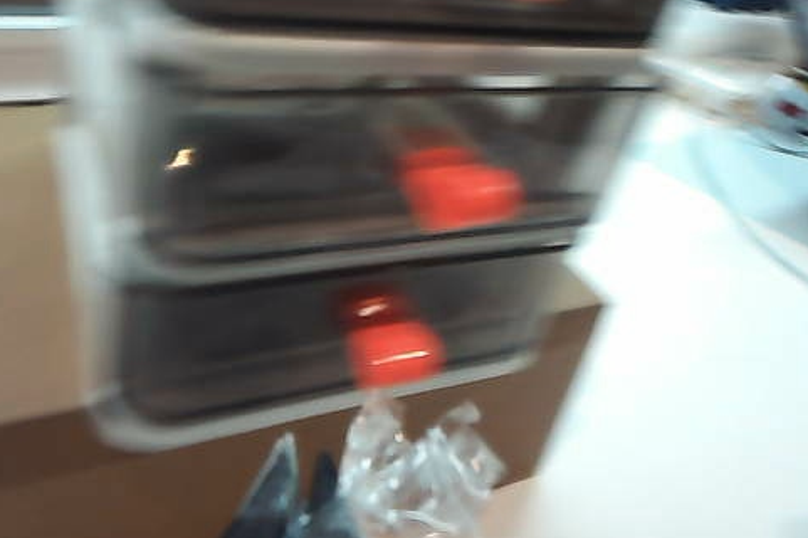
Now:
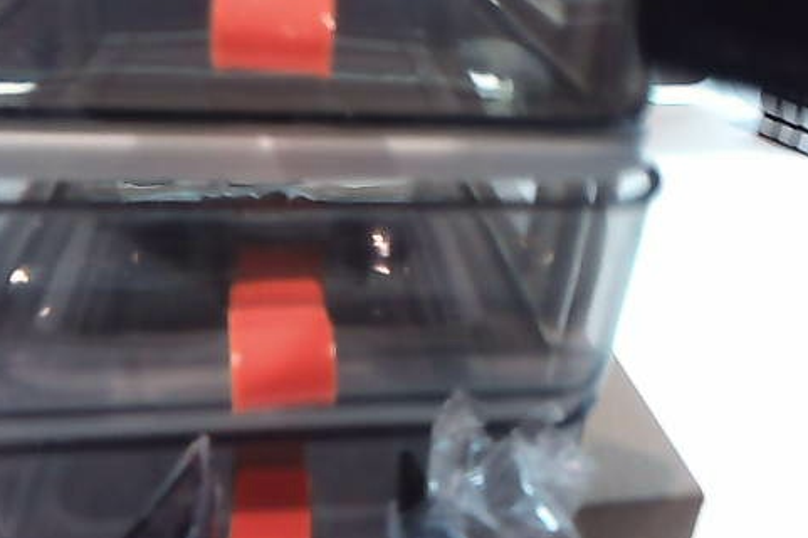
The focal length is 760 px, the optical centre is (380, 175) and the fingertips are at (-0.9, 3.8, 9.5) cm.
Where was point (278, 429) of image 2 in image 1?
[412, 258]
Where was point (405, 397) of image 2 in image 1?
[483, 236]
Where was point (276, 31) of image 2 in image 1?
out of view
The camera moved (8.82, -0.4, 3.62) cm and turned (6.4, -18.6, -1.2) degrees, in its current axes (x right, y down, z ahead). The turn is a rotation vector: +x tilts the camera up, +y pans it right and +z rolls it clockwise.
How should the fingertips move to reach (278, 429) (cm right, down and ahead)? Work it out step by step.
Same point in image 1: (412, 258)
Lens distortion: small
Corrected for the turn = (412, 258) rotated by (-6.4, 18.6, 1.2) degrees = (673, 359)
Disparity in x = 673 - 278 = 395 px
Pixels from centre = 673 - 380 = 293 px
Depth = (focal length * move right - pixels from centre * move ahead) / disparity = (760 * 8.82 - 293 * 3.62) / 395 = (6703.2 - 1060.66) / 395 = 5642.54 / 395 = 14.3 cm
Right of the camera = (x - centre x) * depth / focal length = (278 - 380) * 14.3 / 760 = -1.9 cm
Down from the camera = (y - centre y) * depth / focal length = (429 - 175) * 14.3 / 760 = 4.8 cm
From the fingertips = (right, down, depth) - fingertips = (-1.9, 4.8, 14.3) - (-0.9, 3.8, 9.5) = (-1.0, 1.0, 4.8) cm
Is that point where the fingertips would close? no
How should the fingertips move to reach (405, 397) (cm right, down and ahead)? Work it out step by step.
Same point in image 1: (483, 236)
Lens distortion: small
Corrected for the turn = (483, 236) rotated by (-6.4, 18.6, 1.2) degrees = (758, 340)
Disparity in x = 758 - 405 = 353 px
Pixels from centre = 758 - 380 = 378 px
Depth = (focal length * move right - pixels from centre * move ahead) / disparity = (760 * 8.82 - 378 * 3.62) / 353 = (6703.2 - 1368.36) / 353 = 5334.84 / 353 = 15.1 cm
Right of the camera = (x - centre x) * depth / focal length = (405 - 380) * 15.1 / 760 = 0.5 cm
Down from the camera = (y - centre y) * depth / focal length = (397 - 175) * 15.1 / 760 = 4.4 cm
From the fingertips = (right, down, depth) - fingertips = (0.5, 4.4, 15.1) - (-0.9, 3.8, 9.5) = (1.4, 0.6, 5.6) cm
Is that point where the fingertips would close? no
